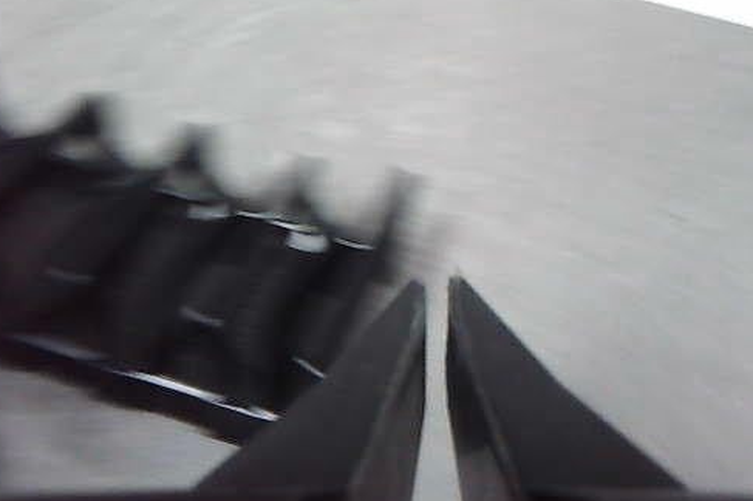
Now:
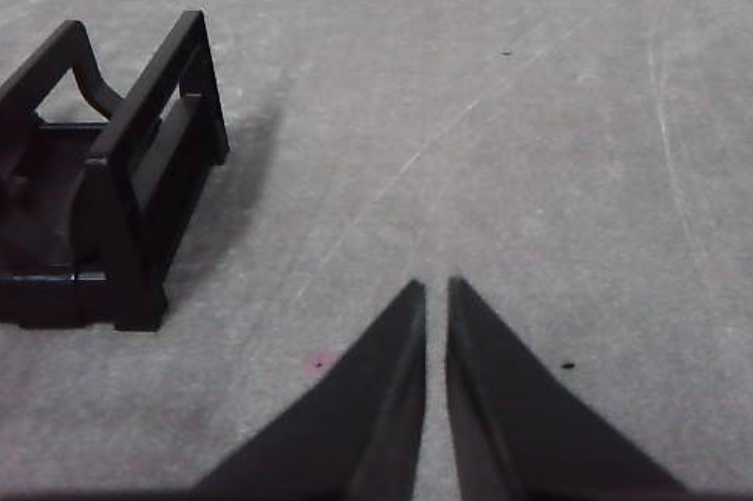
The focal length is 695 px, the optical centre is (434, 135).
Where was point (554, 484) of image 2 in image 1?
on the gripper
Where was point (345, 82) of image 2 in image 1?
[518, 213]
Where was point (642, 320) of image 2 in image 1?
out of view
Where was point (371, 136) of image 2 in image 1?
[533, 294]
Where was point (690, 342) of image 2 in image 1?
out of view
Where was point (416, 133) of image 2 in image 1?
[575, 304]
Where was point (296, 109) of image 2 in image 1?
[469, 235]
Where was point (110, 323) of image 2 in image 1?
hidden
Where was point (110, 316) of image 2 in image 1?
hidden
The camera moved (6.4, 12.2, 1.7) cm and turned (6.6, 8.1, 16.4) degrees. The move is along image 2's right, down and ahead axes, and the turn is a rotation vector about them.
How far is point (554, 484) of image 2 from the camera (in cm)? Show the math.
In image 1: it moves with the camera, so can't triangulate
Estimated depth ≈ 6.6 cm
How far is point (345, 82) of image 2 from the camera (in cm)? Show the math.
In image 1: (518, 213)
Lens distortion: small
With the camera's turn undone = (518, 213) rotated by (-6.6, -8.1, -16.4) degrees = (451, 280)
Shift in y = 280 − 82 = 198 px
Pixels from centre = 280 − 135 = 145 px
Depth = (focal length × move down − pixels from centre × move ahead) / shift = (695 × 12.2 − 145 × 1.7) / 198 = (8479 − 246.5) / 198 = 8232.5 / 198 = 41.6 cm
